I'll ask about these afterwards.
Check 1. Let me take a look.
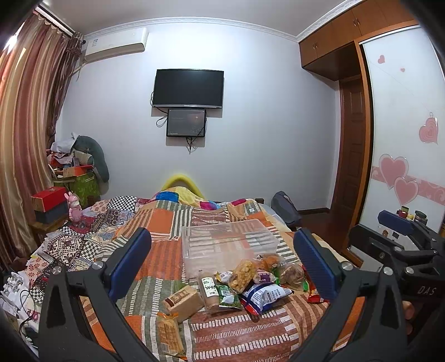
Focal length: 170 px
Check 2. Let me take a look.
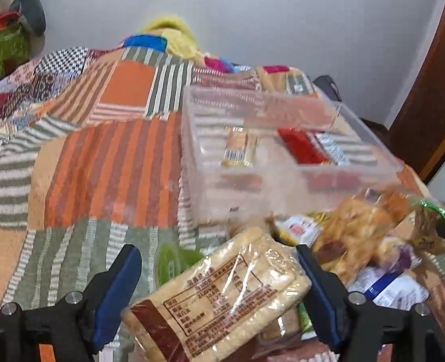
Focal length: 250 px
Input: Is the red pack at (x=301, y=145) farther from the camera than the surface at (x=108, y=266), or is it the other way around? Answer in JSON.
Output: {"result": "red pack at (x=301, y=145)"}
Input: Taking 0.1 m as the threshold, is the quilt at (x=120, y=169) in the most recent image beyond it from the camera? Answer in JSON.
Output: {"result": true}
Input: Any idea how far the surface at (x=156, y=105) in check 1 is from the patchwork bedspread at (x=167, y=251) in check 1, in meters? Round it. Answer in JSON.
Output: {"result_m": 1.5}
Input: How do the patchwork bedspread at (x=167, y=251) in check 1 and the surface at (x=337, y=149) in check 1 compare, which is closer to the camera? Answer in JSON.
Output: {"result": "patchwork bedspread at (x=167, y=251) in check 1"}
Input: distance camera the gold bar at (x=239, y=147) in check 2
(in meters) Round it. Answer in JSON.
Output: {"result_m": 0.3}
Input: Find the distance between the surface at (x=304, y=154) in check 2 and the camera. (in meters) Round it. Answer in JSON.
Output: {"result_m": 0.3}
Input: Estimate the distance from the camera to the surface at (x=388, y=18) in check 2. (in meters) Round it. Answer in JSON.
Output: {"result_m": 1.3}
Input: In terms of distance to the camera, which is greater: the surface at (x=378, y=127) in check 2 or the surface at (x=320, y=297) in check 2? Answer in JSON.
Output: {"result": "surface at (x=378, y=127) in check 2"}
